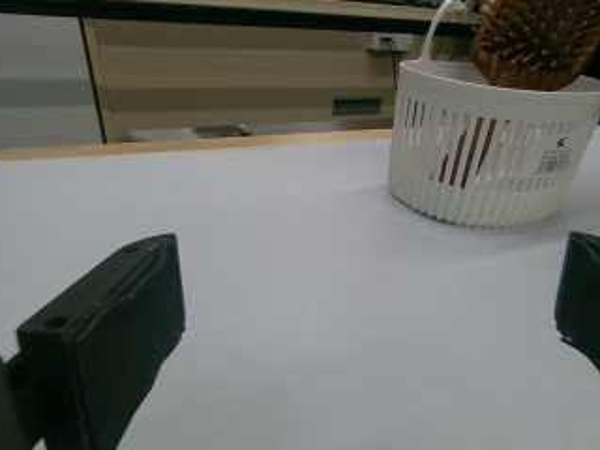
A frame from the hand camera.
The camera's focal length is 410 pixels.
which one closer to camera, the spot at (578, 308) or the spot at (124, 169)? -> Weighing the spot at (578, 308) against the spot at (124, 169) for camera distance, the nearer is the spot at (578, 308).
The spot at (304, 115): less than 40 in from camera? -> no
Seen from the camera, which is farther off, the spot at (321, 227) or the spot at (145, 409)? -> As for the spot at (321, 227) and the spot at (145, 409), the farther away is the spot at (321, 227).
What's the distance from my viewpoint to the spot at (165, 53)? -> The camera is separated from the spot at (165, 53) by 50.1 in.
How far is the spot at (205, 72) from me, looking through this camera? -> The range from the camera to the spot at (205, 72) is 52.9 in.
